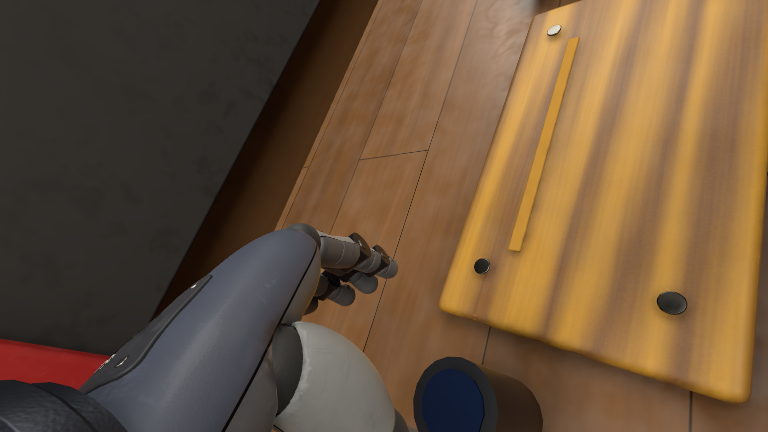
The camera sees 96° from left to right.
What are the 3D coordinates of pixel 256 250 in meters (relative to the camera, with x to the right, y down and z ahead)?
(-0.042, 0.011, 0.115)

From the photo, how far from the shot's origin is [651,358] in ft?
0.758

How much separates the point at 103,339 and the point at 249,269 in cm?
83.2

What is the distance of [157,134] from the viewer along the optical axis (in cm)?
76.9

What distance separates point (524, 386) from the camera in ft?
0.911

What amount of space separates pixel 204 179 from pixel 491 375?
81.6cm

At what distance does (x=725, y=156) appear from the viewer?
0.257 m

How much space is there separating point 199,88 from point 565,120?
2.663 ft

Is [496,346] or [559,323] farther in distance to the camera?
[496,346]

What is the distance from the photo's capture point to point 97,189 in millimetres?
694

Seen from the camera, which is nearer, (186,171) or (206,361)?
(206,361)

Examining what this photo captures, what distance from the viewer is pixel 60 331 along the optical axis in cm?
65.7

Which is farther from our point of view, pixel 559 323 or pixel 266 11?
pixel 266 11

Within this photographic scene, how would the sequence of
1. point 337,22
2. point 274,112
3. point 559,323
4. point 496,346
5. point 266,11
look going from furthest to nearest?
point 337,22 > point 274,112 > point 266,11 > point 496,346 > point 559,323

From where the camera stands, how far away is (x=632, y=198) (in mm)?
282

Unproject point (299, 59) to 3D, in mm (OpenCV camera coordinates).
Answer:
(-322, -596, 1331)

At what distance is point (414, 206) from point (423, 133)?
123mm

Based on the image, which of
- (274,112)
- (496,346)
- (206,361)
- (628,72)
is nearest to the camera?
(206,361)

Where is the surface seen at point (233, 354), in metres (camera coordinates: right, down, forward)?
(-0.034, 0.031, 0.078)

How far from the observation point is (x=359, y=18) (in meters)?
1.558

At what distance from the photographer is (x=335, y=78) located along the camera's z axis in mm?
1462

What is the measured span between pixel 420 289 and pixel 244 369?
323 millimetres

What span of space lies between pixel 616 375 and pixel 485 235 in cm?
15.2
